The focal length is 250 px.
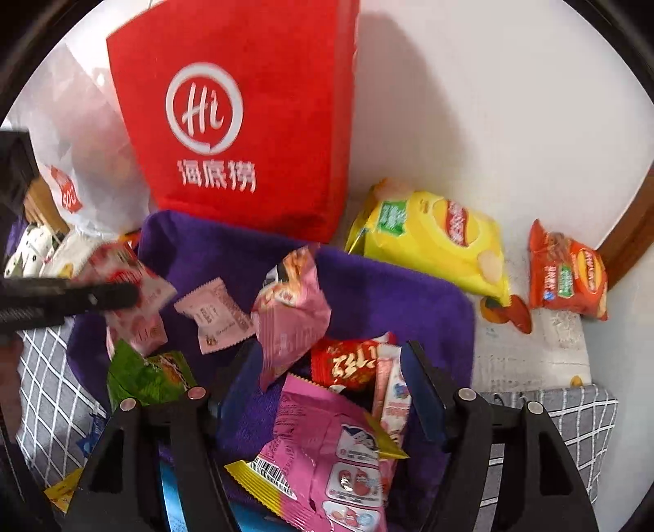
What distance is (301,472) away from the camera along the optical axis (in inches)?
3.76

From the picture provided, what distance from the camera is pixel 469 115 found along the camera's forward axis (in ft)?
0.66

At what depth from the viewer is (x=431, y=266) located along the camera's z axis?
22.3cm

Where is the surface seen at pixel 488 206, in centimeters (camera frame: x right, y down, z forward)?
(20.9, -9.7, 27.9)

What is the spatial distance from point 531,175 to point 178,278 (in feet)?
1.42

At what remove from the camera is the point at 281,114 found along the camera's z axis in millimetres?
144

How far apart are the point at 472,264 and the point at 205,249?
0.28 metres

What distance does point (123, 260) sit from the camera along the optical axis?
13.4 centimetres

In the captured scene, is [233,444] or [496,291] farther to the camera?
[496,291]

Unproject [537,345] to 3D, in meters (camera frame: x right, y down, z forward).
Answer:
(0.233, 0.075, 0.207)

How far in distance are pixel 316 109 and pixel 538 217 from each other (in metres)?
0.33

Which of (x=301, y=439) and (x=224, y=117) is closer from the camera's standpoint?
(x=301, y=439)

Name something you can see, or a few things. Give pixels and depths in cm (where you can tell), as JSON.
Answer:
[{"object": "small pink candy", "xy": [215, 315], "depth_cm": 18.9}, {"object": "orange packet", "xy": [568, 274]}, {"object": "pink panda packet", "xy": [292, 310], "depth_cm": 15.7}, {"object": "large pink packet", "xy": [327, 458], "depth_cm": 9.6}, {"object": "white plastic bag", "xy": [82, 163]}, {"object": "red fabric bag", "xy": [245, 122], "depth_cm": 15.4}]

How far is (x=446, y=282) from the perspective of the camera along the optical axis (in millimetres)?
205

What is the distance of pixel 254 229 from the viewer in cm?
23.8

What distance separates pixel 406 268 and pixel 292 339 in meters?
0.12

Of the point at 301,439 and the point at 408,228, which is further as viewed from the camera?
the point at 408,228

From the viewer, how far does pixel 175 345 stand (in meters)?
0.19
